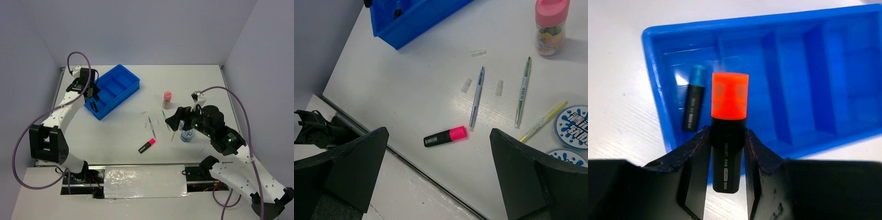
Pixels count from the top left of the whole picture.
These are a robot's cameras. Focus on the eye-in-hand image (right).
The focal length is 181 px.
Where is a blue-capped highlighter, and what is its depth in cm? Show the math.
Position in the image: (693, 101)
Edges: (689, 131), (699, 65)
Span in pixels = √((699 − 689)² + (131 − 65)²) = 67 px
True span ≈ 10.3 cm
Depth = focal length × true span ÷ span in pixels = 181 × 10.3 ÷ 67 = 27.8 cm
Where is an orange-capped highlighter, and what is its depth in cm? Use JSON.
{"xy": [728, 137], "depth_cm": 13.1}
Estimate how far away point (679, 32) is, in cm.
20.7
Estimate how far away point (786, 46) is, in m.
0.320
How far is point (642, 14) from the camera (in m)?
0.270
